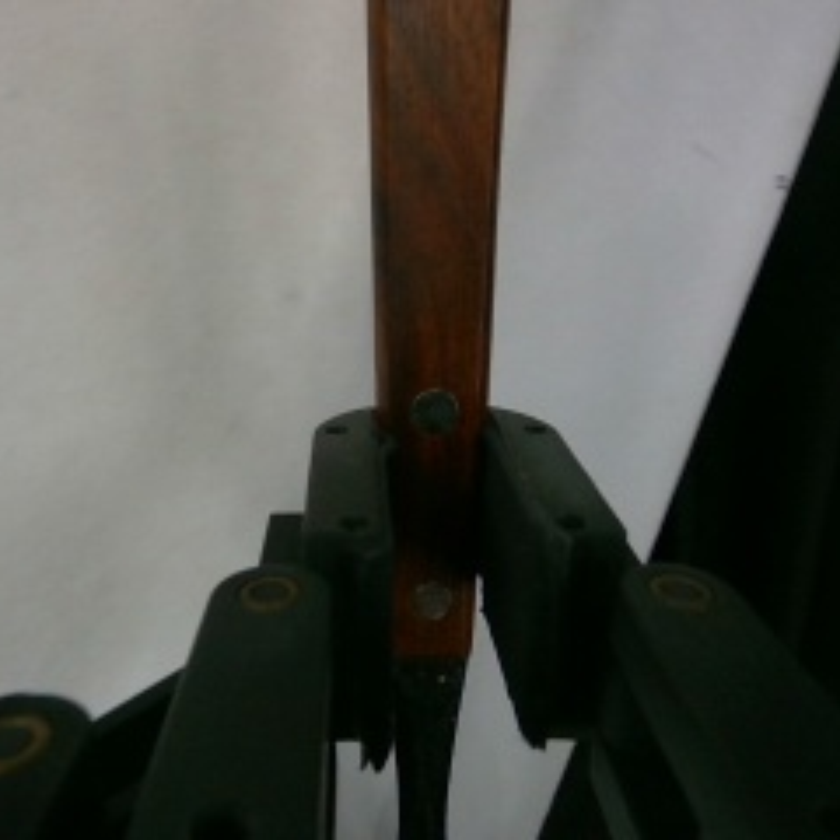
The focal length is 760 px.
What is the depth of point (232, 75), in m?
0.133
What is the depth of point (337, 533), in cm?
7.1
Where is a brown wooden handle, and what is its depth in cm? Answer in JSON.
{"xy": [435, 40], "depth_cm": 7.1}
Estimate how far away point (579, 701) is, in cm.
7.2
